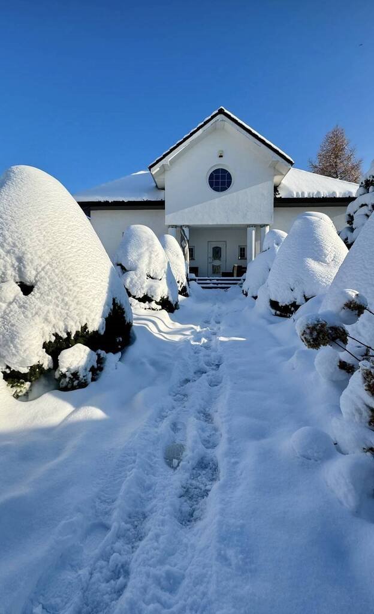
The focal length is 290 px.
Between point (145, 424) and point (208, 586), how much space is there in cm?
143

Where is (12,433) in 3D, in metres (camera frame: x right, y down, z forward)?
(-1.53, 1.10, 2.52)

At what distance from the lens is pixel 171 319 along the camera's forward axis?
291 inches

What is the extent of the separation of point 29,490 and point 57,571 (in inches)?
23.4

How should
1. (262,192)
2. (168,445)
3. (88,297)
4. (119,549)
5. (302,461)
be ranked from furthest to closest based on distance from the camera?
(262,192) → (88,297) → (168,445) → (302,461) → (119,549)

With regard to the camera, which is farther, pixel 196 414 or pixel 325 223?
pixel 325 223

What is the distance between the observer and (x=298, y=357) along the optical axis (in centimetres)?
368

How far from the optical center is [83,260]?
12.2ft

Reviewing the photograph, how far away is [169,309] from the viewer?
7.75 meters

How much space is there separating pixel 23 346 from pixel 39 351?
17cm

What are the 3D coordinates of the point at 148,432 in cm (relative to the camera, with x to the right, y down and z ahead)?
(-34, 111, 255)

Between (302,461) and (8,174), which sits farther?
(8,174)

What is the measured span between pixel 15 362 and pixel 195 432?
6.39 ft

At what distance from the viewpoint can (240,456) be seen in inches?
87.0

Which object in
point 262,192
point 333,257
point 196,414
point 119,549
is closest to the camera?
point 119,549

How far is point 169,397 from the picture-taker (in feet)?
10.8

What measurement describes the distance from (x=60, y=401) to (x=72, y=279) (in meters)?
1.40

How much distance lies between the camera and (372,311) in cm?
221

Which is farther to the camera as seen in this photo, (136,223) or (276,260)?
(136,223)

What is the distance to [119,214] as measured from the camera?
55.4 ft

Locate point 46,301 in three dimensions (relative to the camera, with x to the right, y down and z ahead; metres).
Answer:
(-1.58, -0.06, 3.24)

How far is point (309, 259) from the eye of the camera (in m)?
6.19

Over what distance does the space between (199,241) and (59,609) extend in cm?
1831
